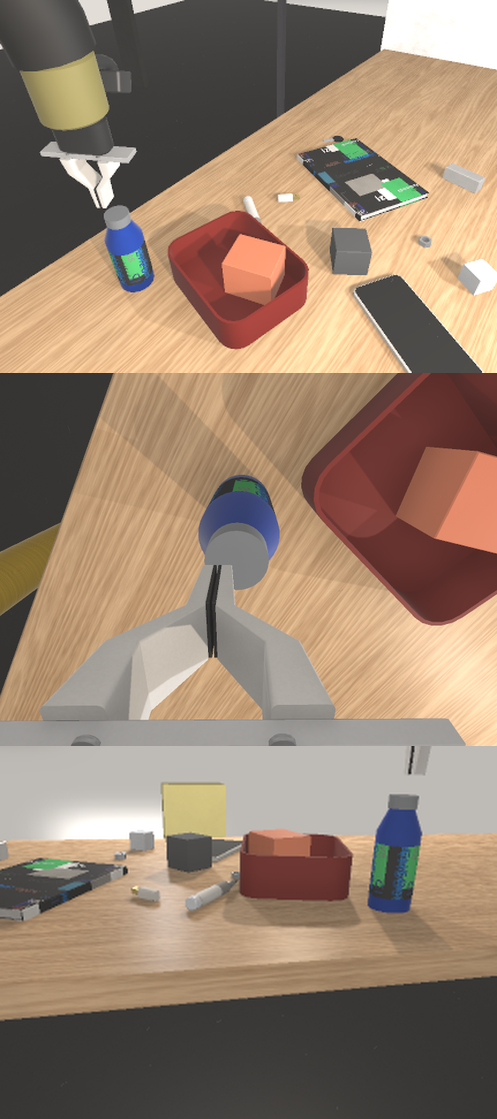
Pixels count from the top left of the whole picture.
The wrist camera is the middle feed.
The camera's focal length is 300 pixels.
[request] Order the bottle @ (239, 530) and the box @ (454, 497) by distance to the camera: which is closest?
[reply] The bottle.
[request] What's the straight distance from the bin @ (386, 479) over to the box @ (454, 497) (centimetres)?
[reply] 6 centimetres.
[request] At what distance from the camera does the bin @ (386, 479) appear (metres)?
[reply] 0.24 metres.
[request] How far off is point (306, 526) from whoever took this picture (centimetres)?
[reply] 26 centimetres.
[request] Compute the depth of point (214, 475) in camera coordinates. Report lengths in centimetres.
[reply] 24 centimetres.
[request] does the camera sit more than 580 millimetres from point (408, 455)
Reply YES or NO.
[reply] NO.
